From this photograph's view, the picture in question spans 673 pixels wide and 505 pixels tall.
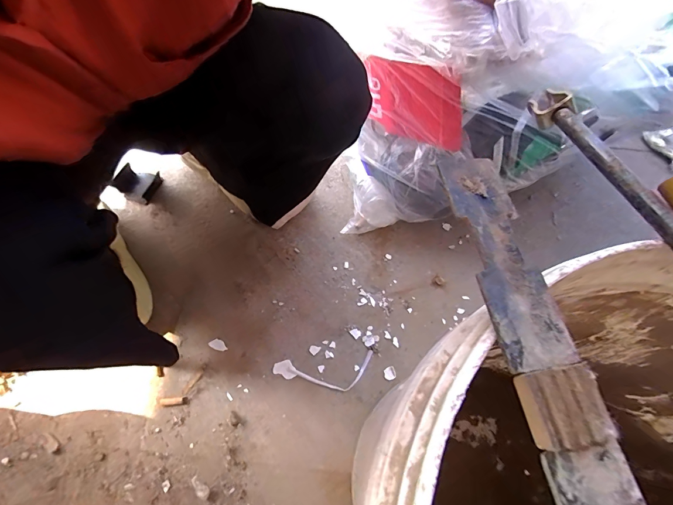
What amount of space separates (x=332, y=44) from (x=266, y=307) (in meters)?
0.366

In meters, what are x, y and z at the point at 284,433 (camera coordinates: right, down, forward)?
(-0.067, 0.236, 0.452)

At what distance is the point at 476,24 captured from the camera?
0.378m

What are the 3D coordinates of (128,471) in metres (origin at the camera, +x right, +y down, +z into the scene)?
(-0.258, 0.272, 0.429)

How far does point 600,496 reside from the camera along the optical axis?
0.381 ft

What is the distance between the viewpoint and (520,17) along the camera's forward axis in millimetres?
351

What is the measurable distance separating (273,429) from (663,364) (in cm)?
40.9

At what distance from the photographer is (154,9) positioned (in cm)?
20.6

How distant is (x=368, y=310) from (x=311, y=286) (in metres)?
0.095

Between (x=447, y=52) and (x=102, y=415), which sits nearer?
(x=447, y=52)

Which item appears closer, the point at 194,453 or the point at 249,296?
the point at 194,453

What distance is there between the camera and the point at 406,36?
0.458 meters

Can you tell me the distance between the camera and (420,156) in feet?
1.697

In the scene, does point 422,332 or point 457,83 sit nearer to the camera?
point 457,83

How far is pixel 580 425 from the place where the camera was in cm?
12.1

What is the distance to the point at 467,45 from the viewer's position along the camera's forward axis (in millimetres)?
395

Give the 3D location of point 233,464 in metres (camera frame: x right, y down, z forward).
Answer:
(-0.129, 0.266, 0.434)

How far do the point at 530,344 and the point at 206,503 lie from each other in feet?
1.474

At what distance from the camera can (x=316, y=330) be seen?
0.511 m

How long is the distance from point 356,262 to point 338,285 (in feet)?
0.162

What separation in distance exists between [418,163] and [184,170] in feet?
1.345
